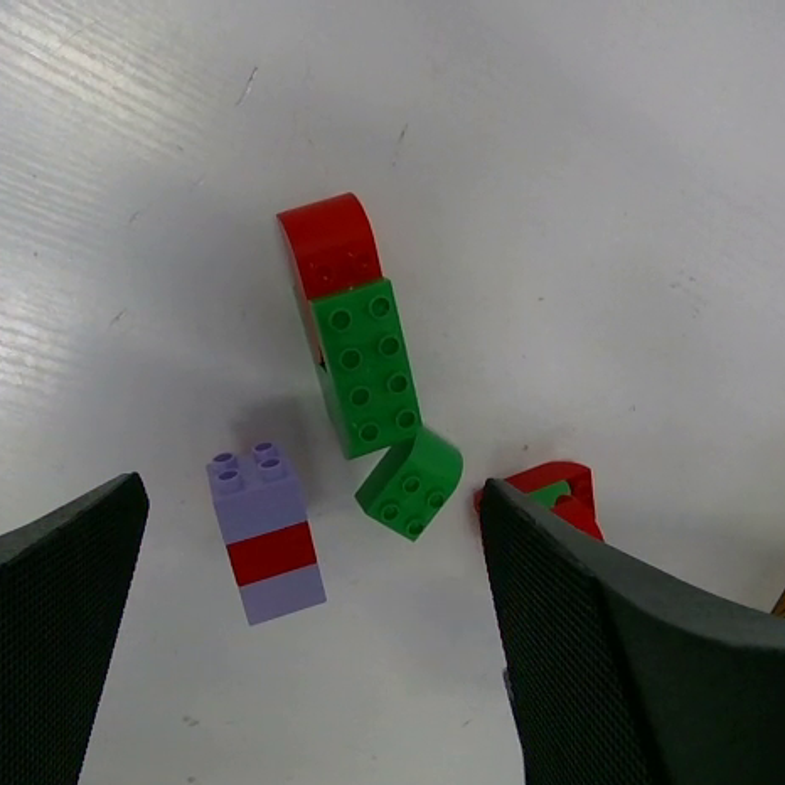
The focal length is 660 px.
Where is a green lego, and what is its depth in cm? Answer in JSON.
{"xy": [411, 484], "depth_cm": 30.2}
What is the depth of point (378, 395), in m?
0.264
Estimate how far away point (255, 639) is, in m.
0.333
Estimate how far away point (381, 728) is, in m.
0.376
